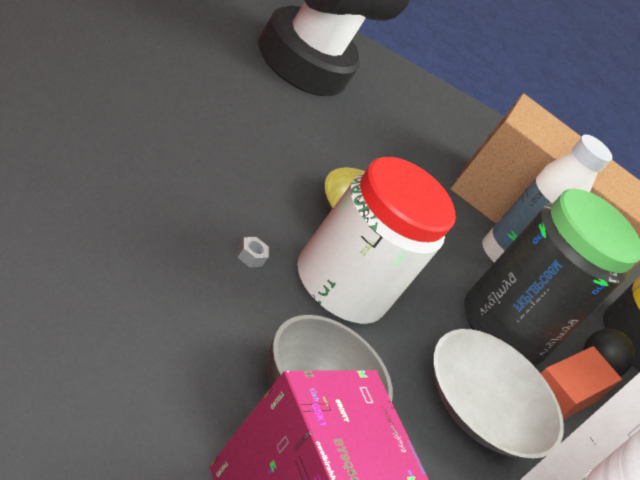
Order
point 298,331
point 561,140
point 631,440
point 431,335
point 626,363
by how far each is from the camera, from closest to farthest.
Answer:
point 631,440 < point 298,331 < point 431,335 < point 626,363 < point 561,140

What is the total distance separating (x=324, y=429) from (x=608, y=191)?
476mm

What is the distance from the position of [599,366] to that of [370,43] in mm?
431

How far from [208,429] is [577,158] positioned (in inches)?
15.64

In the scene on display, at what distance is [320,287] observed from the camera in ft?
2.373

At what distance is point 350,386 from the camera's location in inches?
21.73

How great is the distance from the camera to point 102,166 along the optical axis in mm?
722

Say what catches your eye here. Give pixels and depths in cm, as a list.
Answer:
- nut (252,252): 72.3 cm
- jar (554,274): 74.9 cm

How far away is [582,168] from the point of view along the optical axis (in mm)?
838

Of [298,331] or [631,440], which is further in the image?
[298,331]

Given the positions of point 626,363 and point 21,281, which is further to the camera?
point 626,363

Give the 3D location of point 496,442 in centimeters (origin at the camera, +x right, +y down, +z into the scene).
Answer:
(12.3, 14.1, 72.4)

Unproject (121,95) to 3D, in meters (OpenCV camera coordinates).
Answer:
(-0.151, -0.110, 0.791)

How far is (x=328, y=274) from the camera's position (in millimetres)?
716

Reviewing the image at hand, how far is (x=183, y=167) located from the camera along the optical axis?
0.768 meters

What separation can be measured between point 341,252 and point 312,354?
74 mm

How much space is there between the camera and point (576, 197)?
76.7 centimetres

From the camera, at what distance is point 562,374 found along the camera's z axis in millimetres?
779
